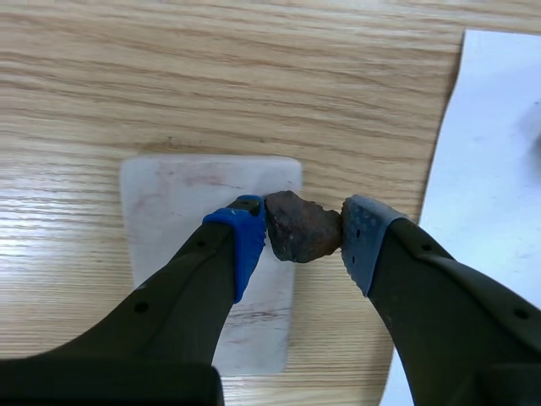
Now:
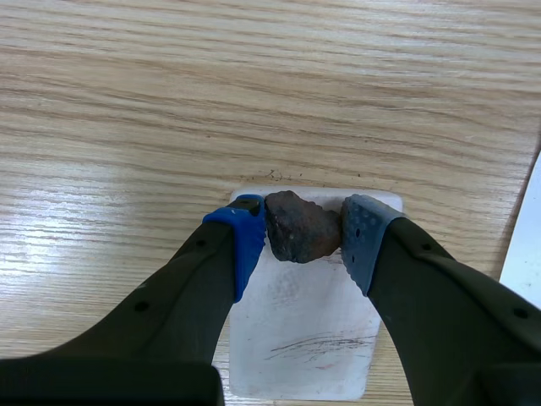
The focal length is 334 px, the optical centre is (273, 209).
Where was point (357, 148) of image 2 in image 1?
[276, 122]
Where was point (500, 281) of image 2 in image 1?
hidden
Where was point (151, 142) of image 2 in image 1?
[63, 113]
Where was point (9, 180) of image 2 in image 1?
out of view
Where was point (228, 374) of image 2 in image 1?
hidden
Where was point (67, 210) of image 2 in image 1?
out of view
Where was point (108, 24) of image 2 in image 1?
out of view
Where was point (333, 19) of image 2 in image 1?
out of view
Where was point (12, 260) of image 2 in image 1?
out of view
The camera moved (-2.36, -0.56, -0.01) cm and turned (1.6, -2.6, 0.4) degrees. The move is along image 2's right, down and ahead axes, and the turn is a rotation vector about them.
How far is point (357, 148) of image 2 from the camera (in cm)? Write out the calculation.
Same point in image 1: (276, 122)
Lens distortion: small
Corrected for the turn = (276, 122) rotated by (-1.6, 2.6, -0.4) degrees = (291, 132)
Disparity in x = 291 - 357 = -66 px
Pixels from centre = 291 - 273 = 18 px
Depth = (focal length * move right - pixels from centre * move ahead) / disparity = (334 * (-2.36) - 18 * (-0.01)) / (-66) = (-788.24 - (-0.18)) / (-66) = -788.06 / (-66) = 11.9 cm
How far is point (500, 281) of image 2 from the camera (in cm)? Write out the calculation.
Same point in image 1: hidden, so can't triangulate
Depth by eye: about 14.2 cm
